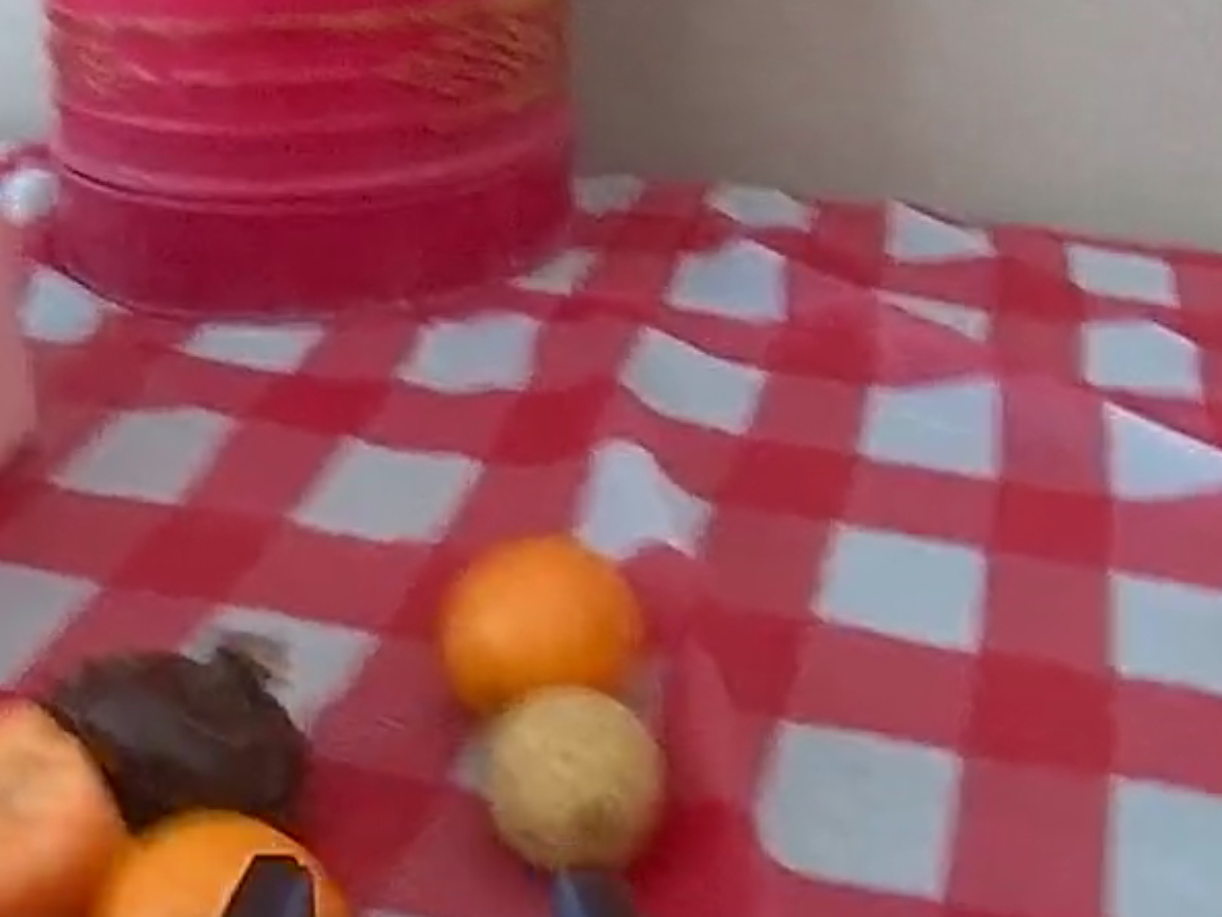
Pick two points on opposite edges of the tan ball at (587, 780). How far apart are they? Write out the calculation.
True size: about 2.7 cm
Opposite edges: (472, 780), (664, 780)
Apparent size = 664 - 472 = 192 px
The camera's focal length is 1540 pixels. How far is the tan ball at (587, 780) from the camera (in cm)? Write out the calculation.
Distance from the camera = focal length * true size / apparent size = 1540 * 2.7 / 192 = 21.7 cm
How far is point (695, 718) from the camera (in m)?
0.235
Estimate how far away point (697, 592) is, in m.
0.277
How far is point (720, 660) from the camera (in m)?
0.263
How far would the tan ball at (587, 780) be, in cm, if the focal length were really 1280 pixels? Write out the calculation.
Distance from the camera = focal length * true size / apparent size = 1280 * 2.7 / 192 = 18.0 cm
